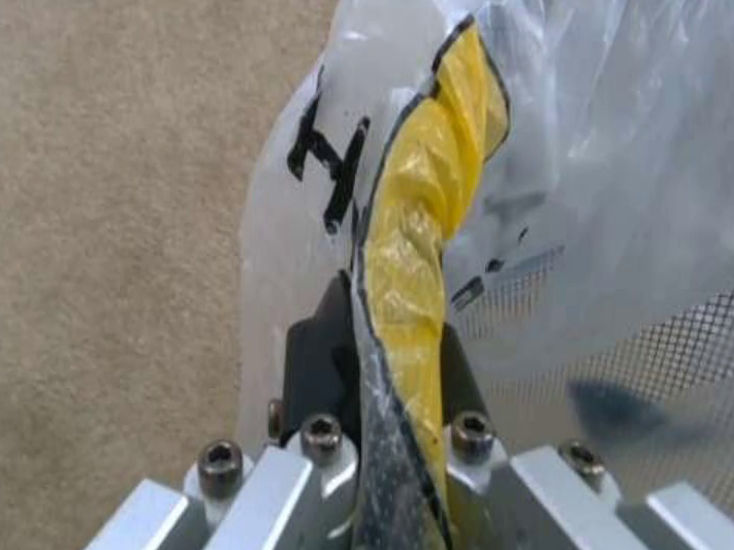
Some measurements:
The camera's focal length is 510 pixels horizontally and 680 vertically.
Q1. Does pixel <498, 502> lie beyond 7 cm of the camera?
A1. yes

Q2. How far from the camera would you say pixel <71, 346> is in cm? Number only.
A2. 34.8

Q3. Checking: how far is pixel <719, 441> from my camera right now in cm? Number only.
A3. 22.0

